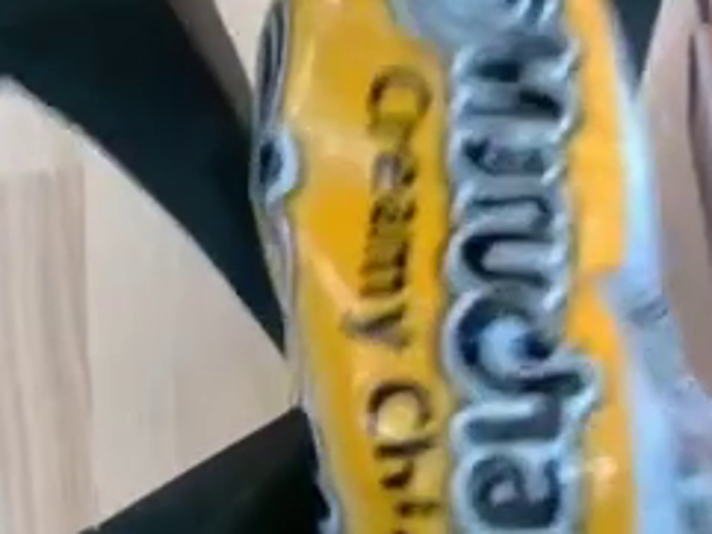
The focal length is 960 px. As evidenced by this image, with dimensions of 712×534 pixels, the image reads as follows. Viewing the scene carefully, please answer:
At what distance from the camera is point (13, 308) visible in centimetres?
28.6

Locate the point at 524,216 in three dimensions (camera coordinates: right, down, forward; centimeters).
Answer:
(1.4, -0.4, 7.6)

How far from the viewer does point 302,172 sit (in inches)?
3.21

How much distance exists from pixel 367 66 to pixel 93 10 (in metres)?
0.039

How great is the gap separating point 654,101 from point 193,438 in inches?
6.46

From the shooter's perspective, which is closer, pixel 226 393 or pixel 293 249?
pixel 293 249

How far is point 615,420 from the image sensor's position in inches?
2.86

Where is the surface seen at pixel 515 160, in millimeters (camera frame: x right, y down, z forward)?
(13, -9, 77)

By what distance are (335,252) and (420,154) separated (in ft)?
0.035

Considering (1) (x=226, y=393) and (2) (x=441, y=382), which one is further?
(1) (x=226, y=393)

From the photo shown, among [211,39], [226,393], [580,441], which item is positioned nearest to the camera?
[580,441]

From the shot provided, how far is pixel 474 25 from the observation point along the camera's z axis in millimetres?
79

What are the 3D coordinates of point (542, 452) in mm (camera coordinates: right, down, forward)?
(14, 14, 73)

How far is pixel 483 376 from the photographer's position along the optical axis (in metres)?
0.074

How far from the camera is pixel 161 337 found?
278 millimetres

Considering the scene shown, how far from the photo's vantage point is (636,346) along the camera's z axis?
0.074 meters

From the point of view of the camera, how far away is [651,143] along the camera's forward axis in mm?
276

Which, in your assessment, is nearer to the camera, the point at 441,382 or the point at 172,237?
the point at 441,382

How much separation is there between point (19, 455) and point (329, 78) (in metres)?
0.221

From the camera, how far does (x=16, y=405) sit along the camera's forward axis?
27.8cm

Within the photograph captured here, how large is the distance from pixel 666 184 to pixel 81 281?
170mm

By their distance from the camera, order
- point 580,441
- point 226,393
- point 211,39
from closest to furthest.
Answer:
point 580,441
point 211,39
point 226,393
